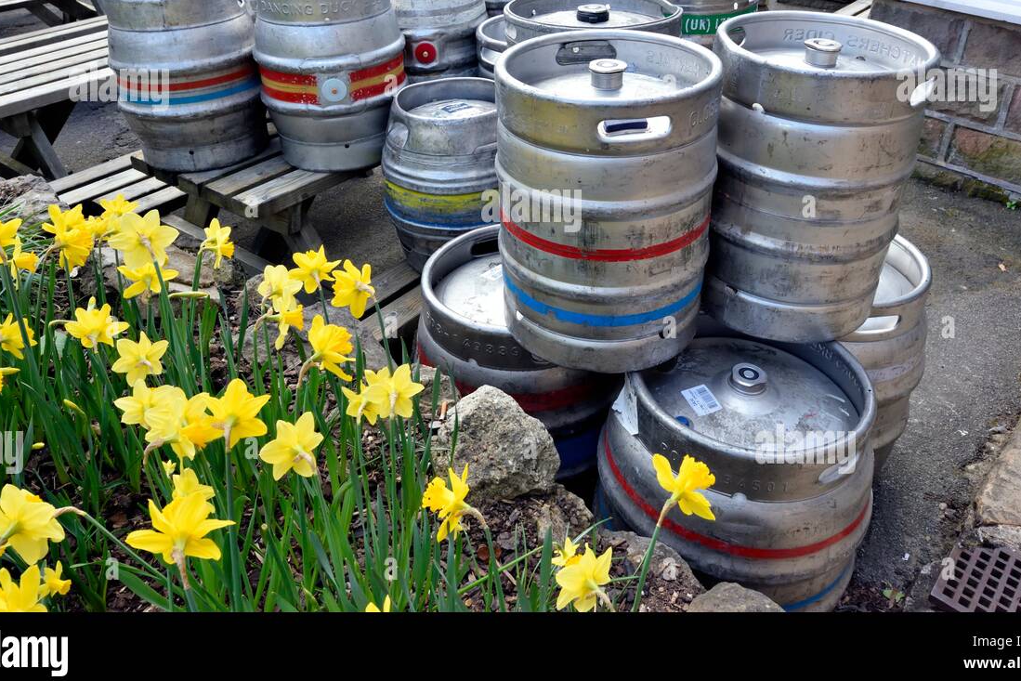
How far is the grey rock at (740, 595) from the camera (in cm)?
154.3
